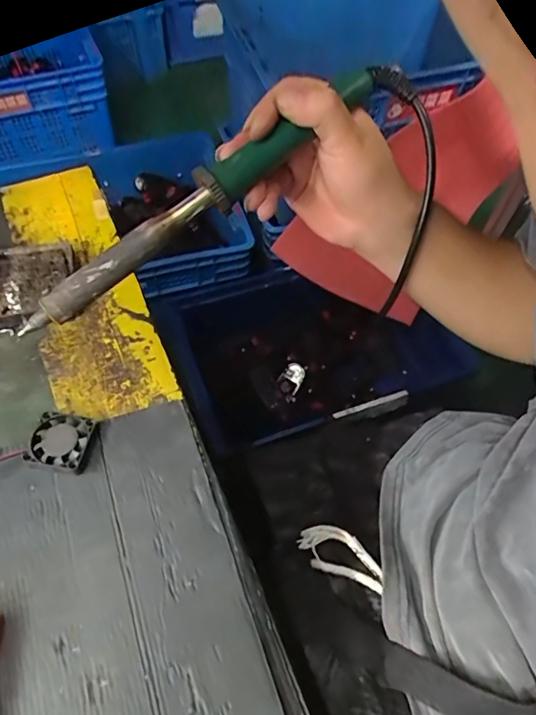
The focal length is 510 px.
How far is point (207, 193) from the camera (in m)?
0.298
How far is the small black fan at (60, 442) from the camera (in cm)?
35.8
